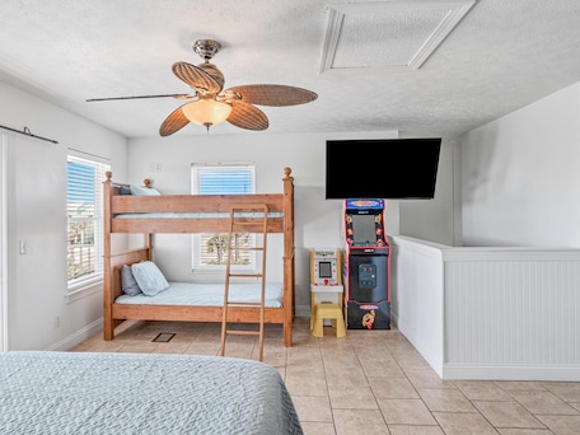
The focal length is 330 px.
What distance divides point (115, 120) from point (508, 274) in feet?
14.0

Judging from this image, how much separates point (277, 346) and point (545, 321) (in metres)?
2.42

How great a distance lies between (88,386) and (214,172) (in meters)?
3.52

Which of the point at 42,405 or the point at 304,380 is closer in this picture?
the point at 42,405

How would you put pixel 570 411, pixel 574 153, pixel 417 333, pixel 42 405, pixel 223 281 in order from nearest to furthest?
pixel 42 405 → pixel 570 411 → pixel 574 153 → pixel 417 333 → pixel 223 281

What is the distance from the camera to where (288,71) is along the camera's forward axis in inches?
96.1

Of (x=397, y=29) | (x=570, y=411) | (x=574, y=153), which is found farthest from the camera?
(x=574, y=153)

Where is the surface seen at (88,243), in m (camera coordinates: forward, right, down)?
(3.86, -2.40, 0.30)

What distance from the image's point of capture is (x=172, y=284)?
4.44 meters

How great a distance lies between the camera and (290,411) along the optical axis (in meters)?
1.49

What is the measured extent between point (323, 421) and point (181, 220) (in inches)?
91.1

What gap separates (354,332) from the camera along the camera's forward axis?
388 centimetres

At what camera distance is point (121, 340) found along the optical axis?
11.8 feet

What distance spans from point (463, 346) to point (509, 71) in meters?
2.25

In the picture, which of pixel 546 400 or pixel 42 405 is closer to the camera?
pixel 42 405

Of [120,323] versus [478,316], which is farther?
[120,323]

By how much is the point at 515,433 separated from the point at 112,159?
479cm

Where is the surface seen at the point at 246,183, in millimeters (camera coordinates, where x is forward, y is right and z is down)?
(4548, -621, -481)

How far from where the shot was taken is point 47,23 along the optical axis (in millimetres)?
1772

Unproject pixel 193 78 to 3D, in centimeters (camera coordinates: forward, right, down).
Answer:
(164, -49, -72)

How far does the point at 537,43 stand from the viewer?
206 cm

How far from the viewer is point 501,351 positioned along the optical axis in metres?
2.79

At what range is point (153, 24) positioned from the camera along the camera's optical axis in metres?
1.80
